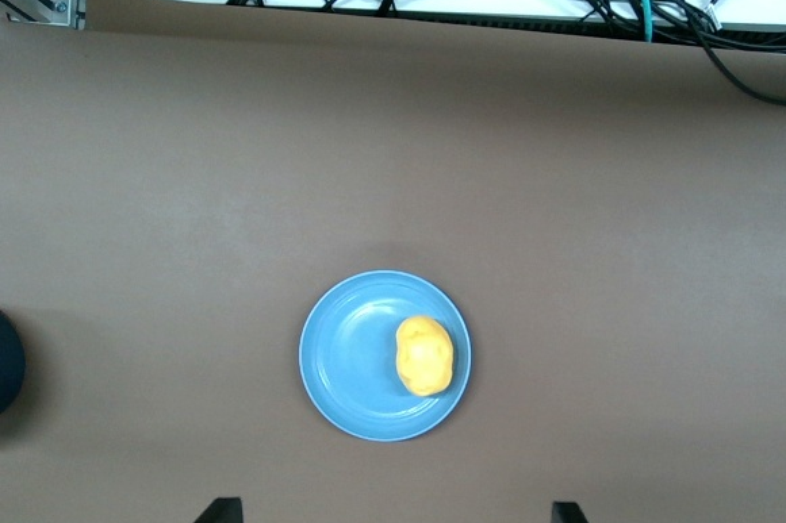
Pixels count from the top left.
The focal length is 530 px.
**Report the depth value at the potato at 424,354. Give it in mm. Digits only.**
532

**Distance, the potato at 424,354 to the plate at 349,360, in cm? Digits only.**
12.6

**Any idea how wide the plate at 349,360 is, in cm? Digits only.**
20.4

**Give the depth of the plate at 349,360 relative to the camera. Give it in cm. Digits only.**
62.0

